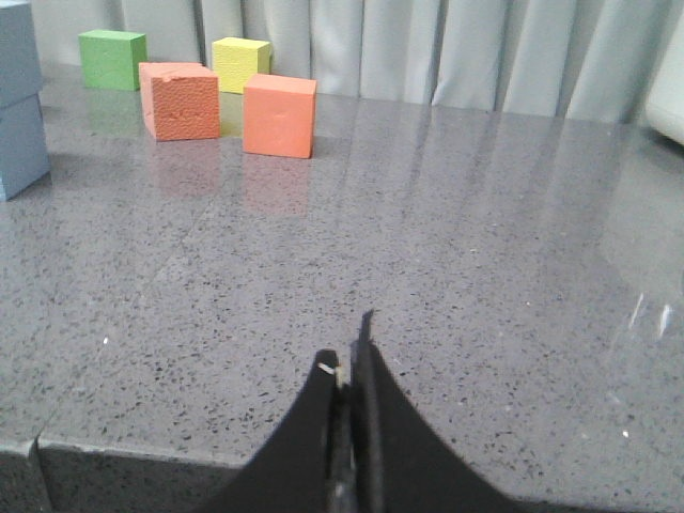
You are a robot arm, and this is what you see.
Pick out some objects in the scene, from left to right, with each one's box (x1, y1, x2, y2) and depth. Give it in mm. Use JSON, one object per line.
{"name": "green block", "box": [79, 30, 147, 91], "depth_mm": 633}
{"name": "orange block", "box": [139, 62, 220, 141], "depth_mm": 486}
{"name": "yellow block", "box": [213, 37, 271, 94], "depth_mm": 672}
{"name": "orange block", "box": [243, 74, 316, 158], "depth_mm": 470}
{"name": "white object", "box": [646, 13, 684, 144], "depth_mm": 616}

